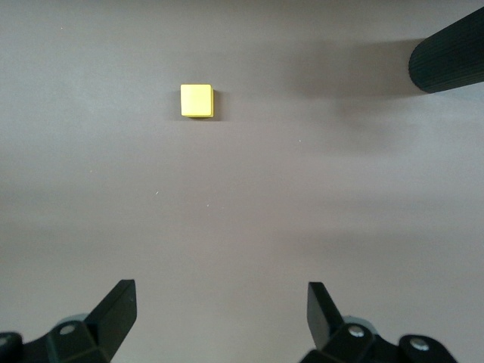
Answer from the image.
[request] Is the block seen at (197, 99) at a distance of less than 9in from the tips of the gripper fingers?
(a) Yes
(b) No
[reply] (b)
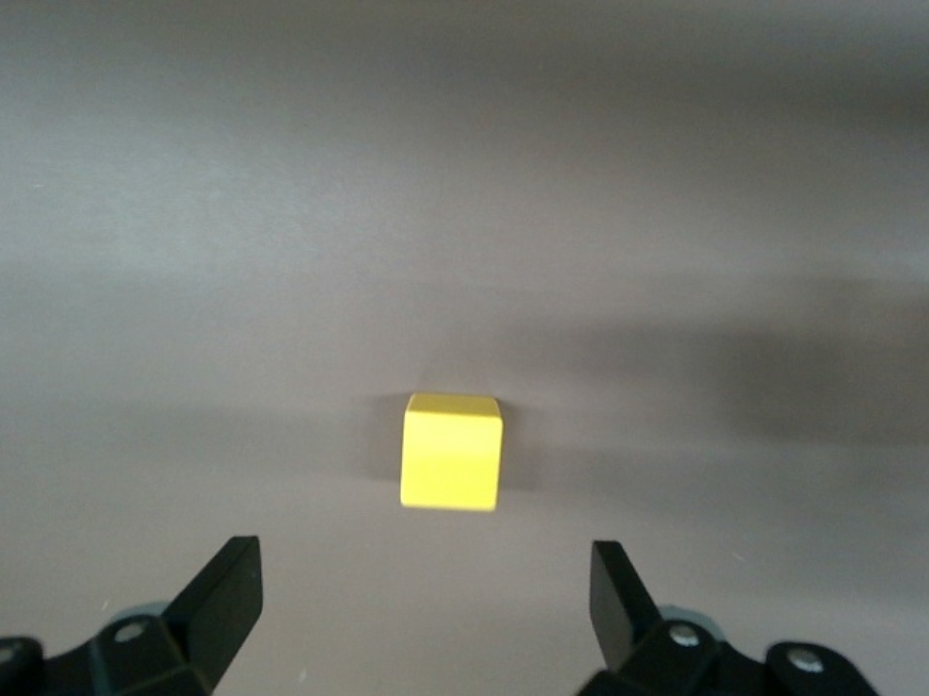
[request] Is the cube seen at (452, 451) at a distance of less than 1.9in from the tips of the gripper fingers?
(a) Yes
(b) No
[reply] (b)
